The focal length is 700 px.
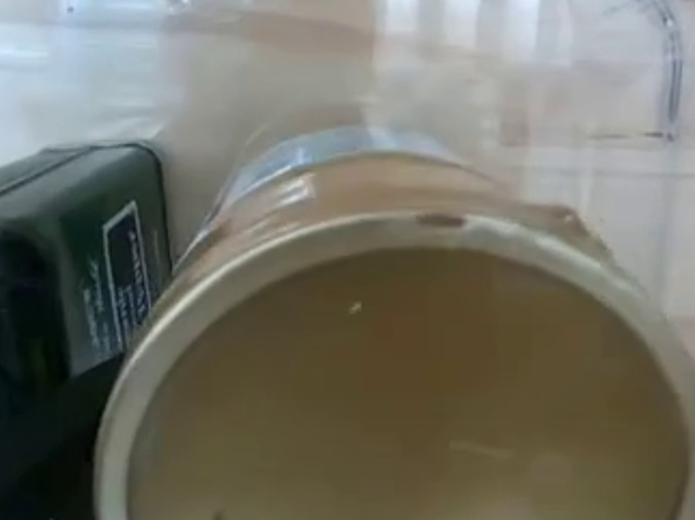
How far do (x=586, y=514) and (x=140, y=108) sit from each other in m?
0.135

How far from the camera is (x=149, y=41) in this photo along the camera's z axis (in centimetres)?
16.1

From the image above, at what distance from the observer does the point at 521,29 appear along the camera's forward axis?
0.543ft

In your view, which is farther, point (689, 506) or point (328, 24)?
point (328, 24)

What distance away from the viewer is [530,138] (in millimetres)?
173

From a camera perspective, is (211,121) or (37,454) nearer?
(37,454)

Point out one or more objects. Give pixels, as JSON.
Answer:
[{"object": "round can", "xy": [409, 441]}]

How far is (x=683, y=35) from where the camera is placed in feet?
0.553

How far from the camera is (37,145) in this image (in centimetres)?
16.6

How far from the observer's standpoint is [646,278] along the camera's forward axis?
0.610 ft

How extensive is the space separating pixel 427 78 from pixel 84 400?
0.378 feet

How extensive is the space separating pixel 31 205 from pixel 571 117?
0.126 meters

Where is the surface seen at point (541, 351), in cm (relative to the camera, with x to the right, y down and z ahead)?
(1.7, 0.8, 6.4)

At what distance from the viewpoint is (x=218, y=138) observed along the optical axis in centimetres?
16.8

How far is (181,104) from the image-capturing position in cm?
16.5

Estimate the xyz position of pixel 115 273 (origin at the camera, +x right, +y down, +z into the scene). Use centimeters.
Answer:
(-4.3, 0.3, 12.6)

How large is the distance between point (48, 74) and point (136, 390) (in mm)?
124
